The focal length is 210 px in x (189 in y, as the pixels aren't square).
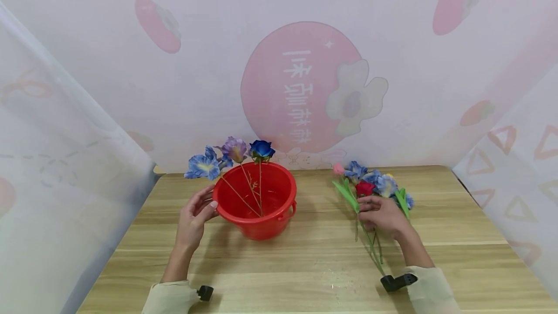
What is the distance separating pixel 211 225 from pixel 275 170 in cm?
25.6

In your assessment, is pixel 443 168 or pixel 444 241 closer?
pixel 444 241

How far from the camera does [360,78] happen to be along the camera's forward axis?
0.459 metres

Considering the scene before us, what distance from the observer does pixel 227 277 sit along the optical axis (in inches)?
19.50

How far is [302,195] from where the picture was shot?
66.0 centimetres

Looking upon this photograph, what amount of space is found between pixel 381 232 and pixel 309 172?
0.299 meters

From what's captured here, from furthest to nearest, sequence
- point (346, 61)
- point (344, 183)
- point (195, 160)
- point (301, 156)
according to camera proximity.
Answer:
point (301, 156) → point (344, 183) → point (195, 160) → point (346, 61)

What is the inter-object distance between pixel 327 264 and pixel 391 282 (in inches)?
5.56

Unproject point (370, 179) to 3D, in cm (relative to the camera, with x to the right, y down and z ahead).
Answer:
(25.7, 7.9, 66.9)

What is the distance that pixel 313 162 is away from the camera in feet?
2.318

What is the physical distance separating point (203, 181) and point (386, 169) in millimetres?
620

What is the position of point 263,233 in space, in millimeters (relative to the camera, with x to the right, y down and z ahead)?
(-67, 224, 556)

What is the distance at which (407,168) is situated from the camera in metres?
0.716

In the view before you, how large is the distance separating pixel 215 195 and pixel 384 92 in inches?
18.37

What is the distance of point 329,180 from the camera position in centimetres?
70.4

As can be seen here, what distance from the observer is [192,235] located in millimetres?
424

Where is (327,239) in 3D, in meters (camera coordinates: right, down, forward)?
(0.101, 0.239, 0.557)

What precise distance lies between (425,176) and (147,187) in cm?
97.8

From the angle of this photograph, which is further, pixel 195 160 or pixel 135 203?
pixel 135 203

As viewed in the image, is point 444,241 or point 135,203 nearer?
point 444,241

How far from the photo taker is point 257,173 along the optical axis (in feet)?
1.827

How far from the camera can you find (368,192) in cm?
60.9

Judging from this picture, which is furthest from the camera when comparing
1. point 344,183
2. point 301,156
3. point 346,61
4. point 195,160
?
point 301,156
